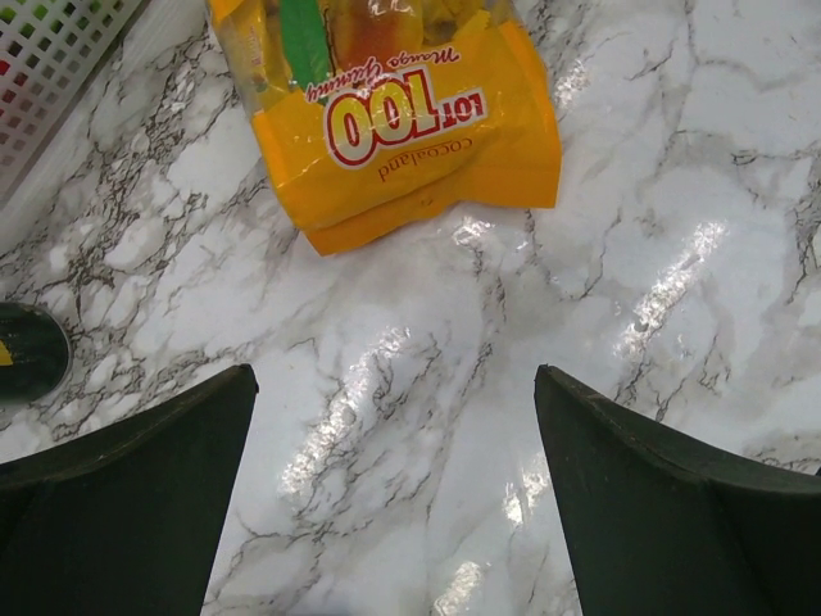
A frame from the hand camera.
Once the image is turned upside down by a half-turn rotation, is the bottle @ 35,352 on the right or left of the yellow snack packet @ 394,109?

Right

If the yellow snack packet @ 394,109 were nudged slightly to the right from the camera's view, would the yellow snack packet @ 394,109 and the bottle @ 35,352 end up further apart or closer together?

Further apart

